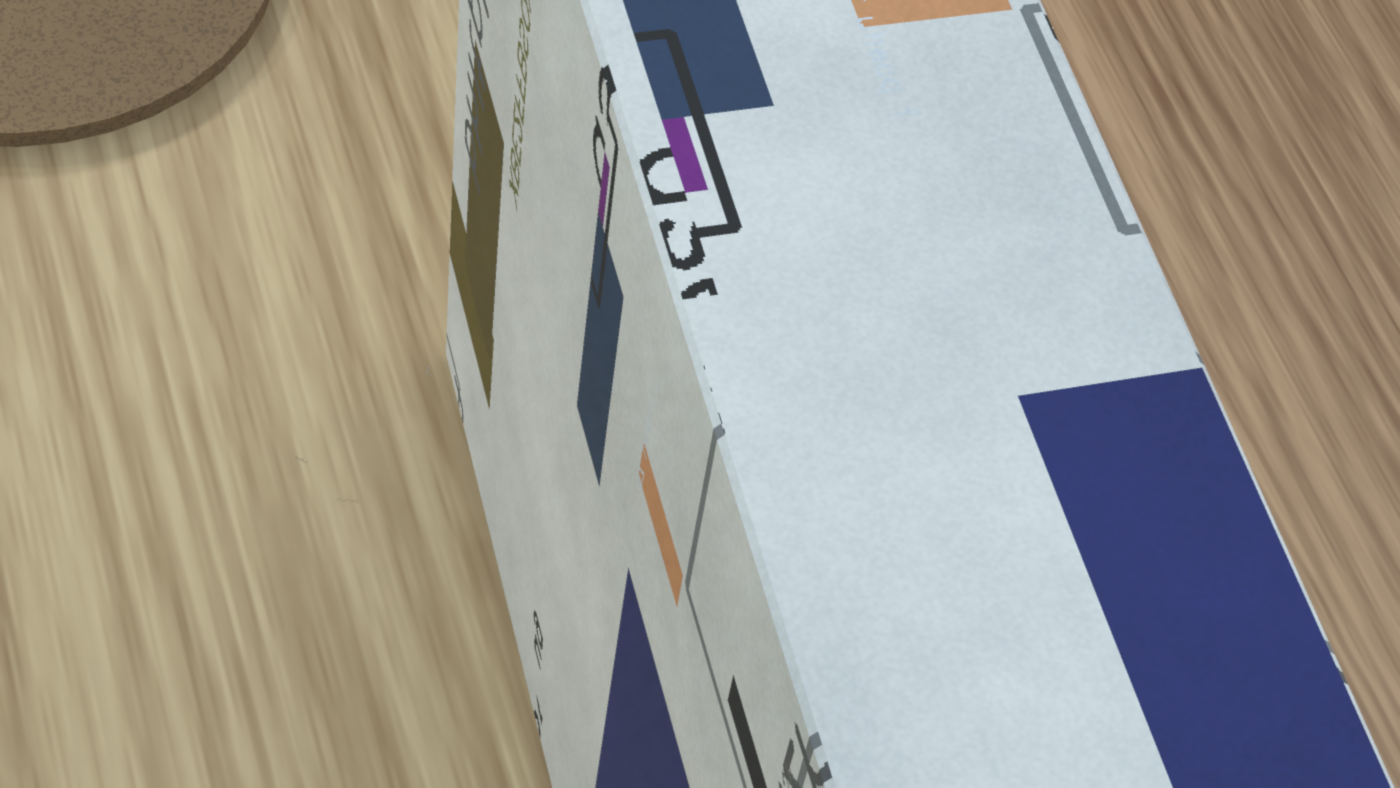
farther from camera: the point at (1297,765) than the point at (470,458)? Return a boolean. False
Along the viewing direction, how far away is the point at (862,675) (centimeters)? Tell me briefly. I'd estimate 26.1 centimeters.
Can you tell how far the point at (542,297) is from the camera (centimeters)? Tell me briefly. Maybe 36.9 centimeters.
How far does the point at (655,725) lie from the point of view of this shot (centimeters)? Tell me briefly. Depth: 33.4 centimeters.
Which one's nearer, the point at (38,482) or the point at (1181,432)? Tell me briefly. The point at (1181,432) is closer to the camera.
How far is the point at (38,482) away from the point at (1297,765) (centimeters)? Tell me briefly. Best guess: 26.4 centimeters.
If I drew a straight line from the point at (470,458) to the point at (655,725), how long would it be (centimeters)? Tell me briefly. That's roughly 14.1 centimeters.
